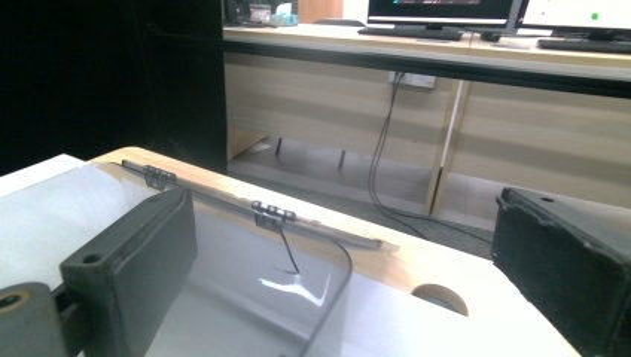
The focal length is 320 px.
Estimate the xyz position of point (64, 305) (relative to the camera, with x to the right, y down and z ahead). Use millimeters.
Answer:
(-44, 23, 57)

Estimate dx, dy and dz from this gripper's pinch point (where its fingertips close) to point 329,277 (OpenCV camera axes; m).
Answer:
(0.004, 0.080, 0.170)

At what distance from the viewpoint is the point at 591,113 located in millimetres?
1052

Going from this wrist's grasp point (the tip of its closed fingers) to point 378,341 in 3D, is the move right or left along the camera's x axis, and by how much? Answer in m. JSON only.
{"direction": "right", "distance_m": 0.037}

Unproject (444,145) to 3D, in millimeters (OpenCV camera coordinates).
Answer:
(525, -133, 1311)

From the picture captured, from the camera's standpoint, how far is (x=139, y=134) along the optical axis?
1.437 m

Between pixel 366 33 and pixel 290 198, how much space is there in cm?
121.0

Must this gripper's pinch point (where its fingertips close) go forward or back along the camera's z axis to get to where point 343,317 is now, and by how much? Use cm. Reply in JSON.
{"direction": "forward", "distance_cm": 13.5}

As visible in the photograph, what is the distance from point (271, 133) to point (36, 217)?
142.4 cm

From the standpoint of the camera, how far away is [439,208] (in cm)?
148.9

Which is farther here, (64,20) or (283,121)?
(283,121)

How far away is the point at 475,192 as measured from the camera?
5.440 feet

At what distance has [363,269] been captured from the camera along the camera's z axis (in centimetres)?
32.3

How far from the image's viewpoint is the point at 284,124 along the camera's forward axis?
5.233 ft

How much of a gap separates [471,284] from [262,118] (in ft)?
4.762

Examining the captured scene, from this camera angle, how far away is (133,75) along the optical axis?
1.341 meters

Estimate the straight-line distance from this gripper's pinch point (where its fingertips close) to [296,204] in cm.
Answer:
31.4

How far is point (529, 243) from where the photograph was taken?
0.259 ft

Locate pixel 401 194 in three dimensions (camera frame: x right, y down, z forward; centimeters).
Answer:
(44.2, 8.3, 165.9)

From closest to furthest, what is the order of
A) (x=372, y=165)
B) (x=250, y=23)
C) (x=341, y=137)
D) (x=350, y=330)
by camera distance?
(x=350, y=330) → (x=341, y=137) → (x=250, y=23) → (x=372, y=165)

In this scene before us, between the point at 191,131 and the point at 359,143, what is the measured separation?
2.468ft

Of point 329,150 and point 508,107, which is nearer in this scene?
point 508,107

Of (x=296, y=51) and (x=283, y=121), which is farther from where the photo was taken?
(x=283, y=121)

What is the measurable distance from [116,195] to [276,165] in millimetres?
1653

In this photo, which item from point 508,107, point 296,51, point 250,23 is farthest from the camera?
point 250,23

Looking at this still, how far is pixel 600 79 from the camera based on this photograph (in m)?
0.715

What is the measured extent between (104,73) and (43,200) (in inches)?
48.04
